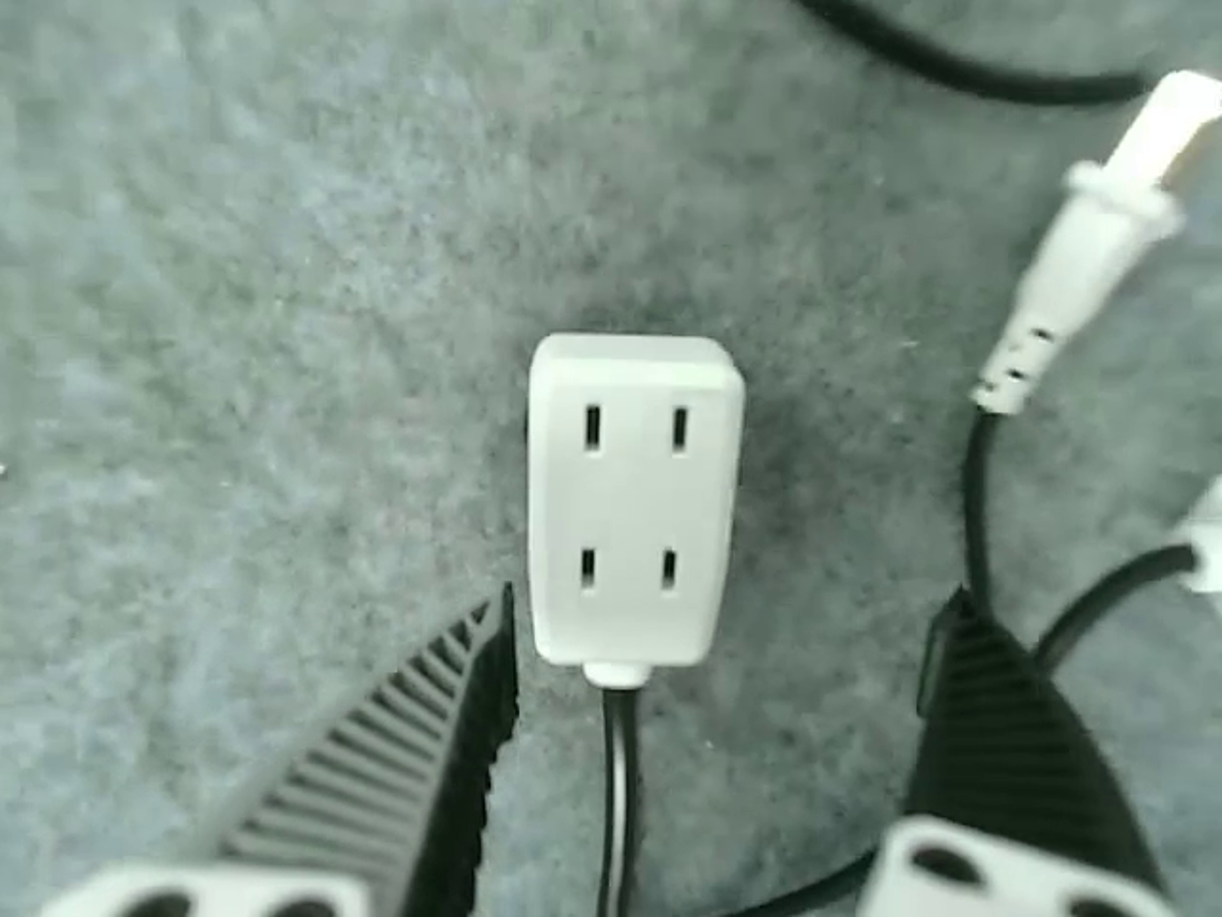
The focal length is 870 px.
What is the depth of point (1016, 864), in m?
0.072
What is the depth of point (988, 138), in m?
0.122
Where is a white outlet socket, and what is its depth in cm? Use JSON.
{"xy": [636, 503], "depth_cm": 10.8}
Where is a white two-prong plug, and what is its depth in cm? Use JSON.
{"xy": [1077, 249], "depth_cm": 12.1}
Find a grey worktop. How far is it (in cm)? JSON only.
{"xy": [228, 287], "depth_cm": 12.4}
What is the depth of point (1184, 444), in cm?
13.7
